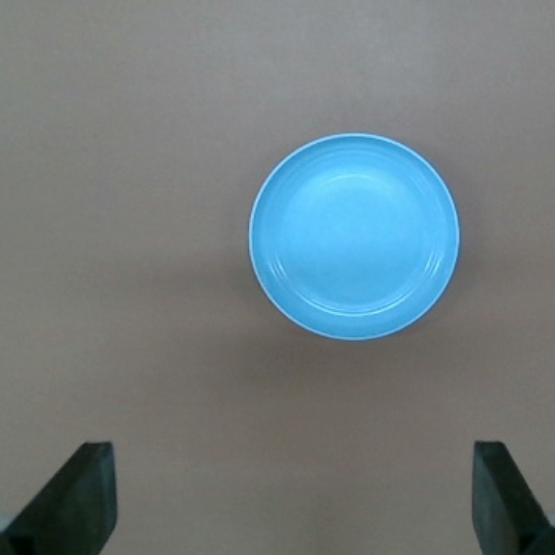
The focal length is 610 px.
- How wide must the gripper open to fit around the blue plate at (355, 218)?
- around 0.196 metres
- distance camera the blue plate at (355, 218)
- around 0.587 metres
